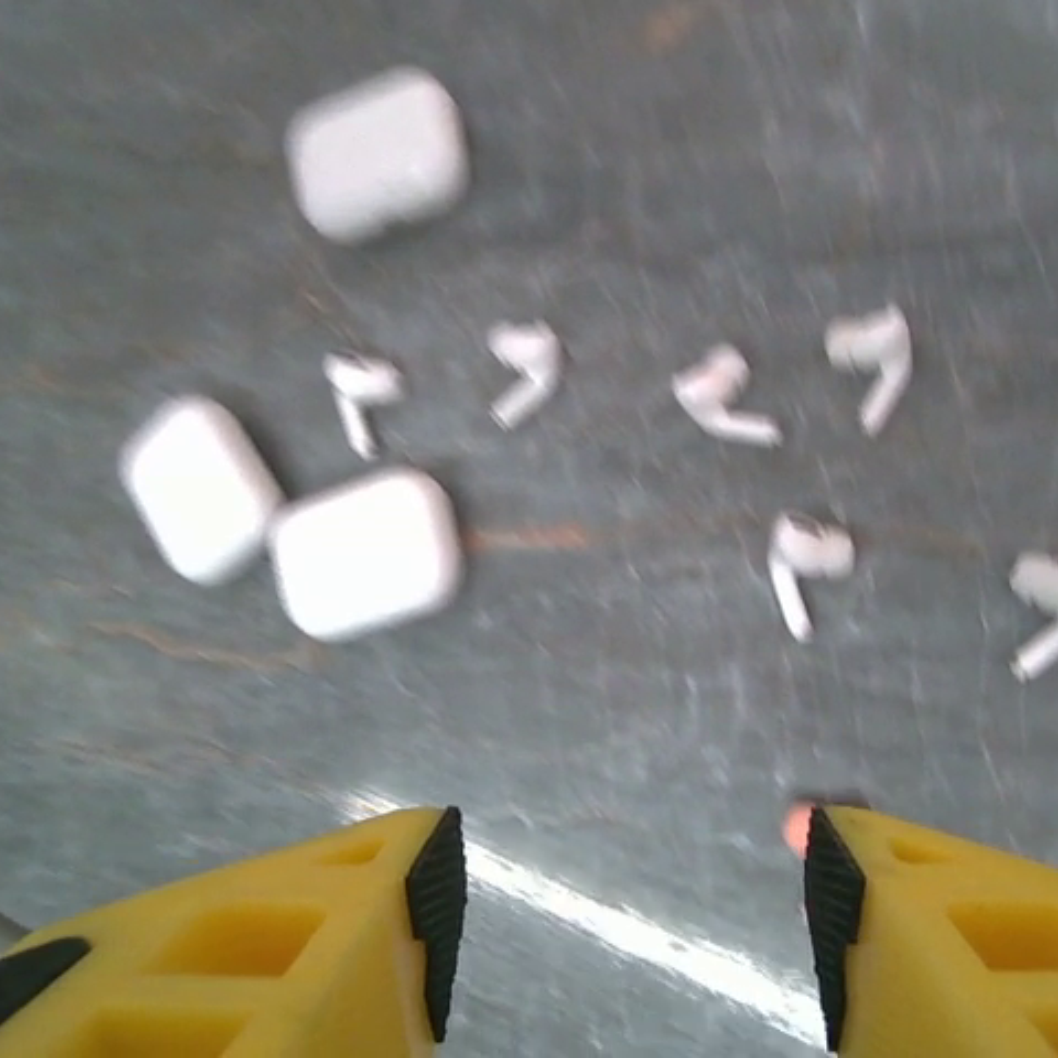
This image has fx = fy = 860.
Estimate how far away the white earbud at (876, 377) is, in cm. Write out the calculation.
Real size ≈ 2.8 cm
Endpoints: (862, 318), (886, 419)
Size in pixels = √((886 - 862)² + (419 - 318)²) = 104 px
Depth = focal length · real size / size in pixels = 860 · 2.8 / 104 = 23.2 cm
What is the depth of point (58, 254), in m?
0.337
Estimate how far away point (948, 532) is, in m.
0.234
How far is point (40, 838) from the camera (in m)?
0.305
